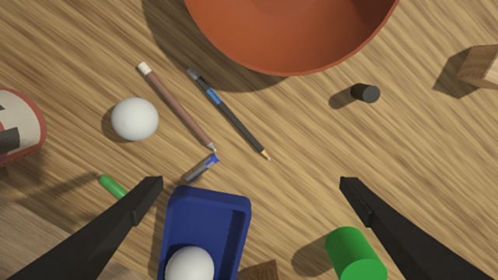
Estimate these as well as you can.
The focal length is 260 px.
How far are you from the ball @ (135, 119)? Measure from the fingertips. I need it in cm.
about 14.1 cm

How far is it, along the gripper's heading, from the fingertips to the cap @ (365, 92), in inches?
about 4.3 in

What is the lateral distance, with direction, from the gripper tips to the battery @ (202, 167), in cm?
left 5.3 cm

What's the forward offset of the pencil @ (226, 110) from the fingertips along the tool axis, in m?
about 0.128 m

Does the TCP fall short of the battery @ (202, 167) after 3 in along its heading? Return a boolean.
true

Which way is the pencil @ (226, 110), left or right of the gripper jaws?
left

